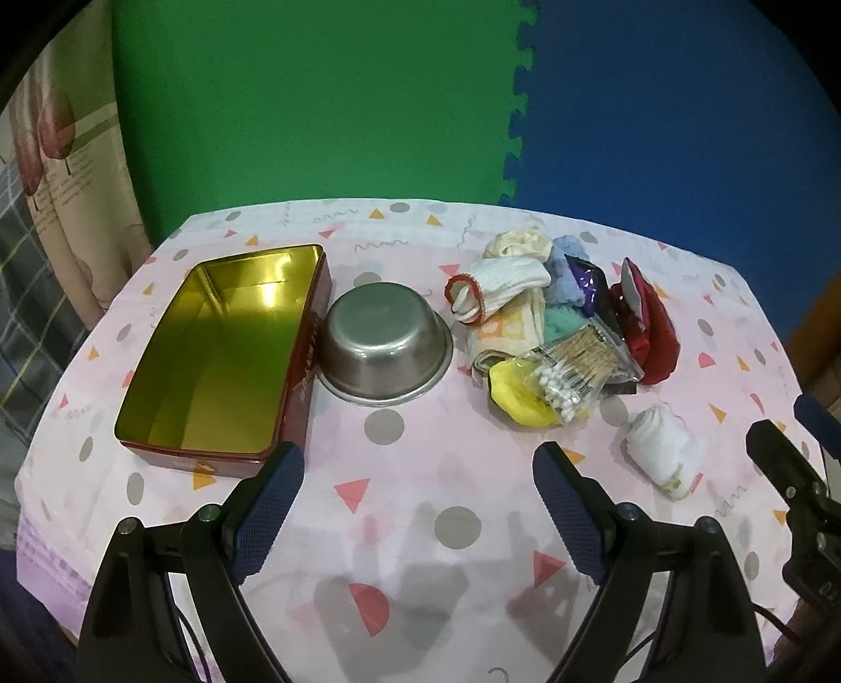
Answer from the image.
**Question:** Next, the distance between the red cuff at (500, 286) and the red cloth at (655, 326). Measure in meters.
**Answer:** roughly 0.149 meters

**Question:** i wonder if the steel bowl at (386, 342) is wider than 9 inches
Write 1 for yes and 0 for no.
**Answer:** 0

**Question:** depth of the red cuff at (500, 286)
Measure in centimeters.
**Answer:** roughly 24.8 centimeters

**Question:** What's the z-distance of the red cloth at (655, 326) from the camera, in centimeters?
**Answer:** roughly 23.1 centimeters

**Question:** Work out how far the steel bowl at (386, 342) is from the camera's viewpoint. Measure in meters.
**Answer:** roughly 0.251 meters

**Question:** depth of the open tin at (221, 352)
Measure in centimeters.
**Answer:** roughly 29.3 centimeters

